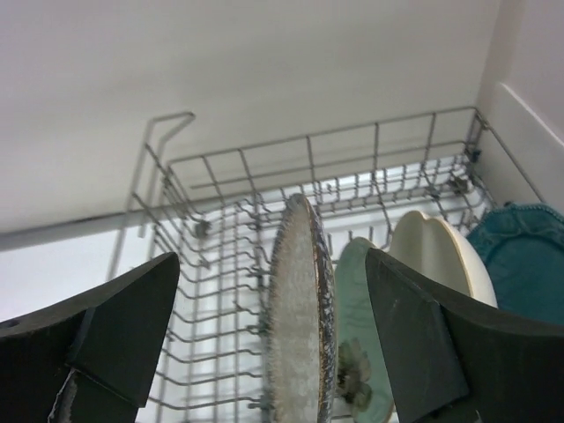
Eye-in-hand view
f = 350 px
remaining stroke from the jaw tips to the dark teal plate @ 520,265	0.123 metres.
the cream plate @ 436,256 left/right of gripper	Right.
lateral correction for the dark teal plate @ 520,265	Right.
